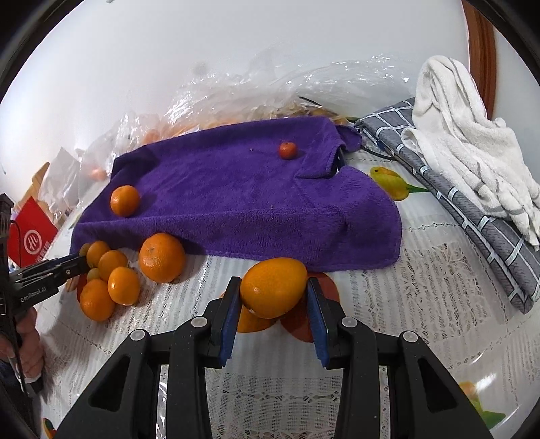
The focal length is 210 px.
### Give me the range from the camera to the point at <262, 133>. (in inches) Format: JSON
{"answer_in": 11.2}

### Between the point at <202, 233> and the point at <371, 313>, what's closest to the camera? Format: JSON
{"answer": "point at <371, 313>"}

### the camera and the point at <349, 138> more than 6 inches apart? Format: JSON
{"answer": true}

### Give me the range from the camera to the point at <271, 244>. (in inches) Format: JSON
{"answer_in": 5.8}

